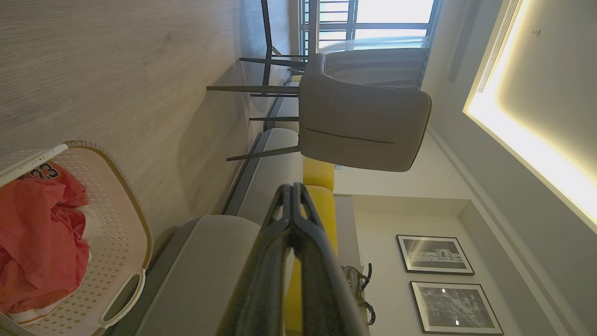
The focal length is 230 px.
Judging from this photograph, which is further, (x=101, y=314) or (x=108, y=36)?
(x=108, y=36)

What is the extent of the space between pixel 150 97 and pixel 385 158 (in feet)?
3.053

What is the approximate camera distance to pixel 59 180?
36.9 cm

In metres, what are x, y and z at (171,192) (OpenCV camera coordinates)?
(-0.431, 0.114, 0.778)

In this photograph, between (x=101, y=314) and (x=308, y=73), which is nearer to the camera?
(x=101, y=314)

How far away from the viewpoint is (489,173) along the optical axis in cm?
242.1

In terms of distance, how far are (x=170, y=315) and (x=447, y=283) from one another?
235.1cm

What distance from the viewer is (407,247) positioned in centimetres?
229.9

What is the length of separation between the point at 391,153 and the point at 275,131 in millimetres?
1077

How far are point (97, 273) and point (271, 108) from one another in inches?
73.92

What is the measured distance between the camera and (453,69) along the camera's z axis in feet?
10.061

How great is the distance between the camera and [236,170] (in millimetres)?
1362

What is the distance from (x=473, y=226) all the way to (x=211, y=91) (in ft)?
9.045

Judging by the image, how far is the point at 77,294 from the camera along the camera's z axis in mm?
387

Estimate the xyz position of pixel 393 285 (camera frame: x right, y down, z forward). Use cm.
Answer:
(87.2, 113.7, 201.1)

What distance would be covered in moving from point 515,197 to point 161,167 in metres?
2.880

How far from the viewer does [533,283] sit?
1643 mm

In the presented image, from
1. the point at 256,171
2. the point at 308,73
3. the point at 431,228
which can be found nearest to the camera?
the point at 308,73

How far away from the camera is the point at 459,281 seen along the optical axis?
6.551 feet

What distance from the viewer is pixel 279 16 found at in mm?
2157

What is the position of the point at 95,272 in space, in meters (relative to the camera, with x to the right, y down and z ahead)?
(-0.393, 0.222, 0.424)

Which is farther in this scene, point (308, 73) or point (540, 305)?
point (540, 305)

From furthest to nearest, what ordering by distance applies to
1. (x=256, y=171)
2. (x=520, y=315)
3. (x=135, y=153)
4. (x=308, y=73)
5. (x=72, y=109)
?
(x=520, y=315) → (x=256, y=171) → (x=308, y=73) → (x=135, y=153) → (x=72, y=109)
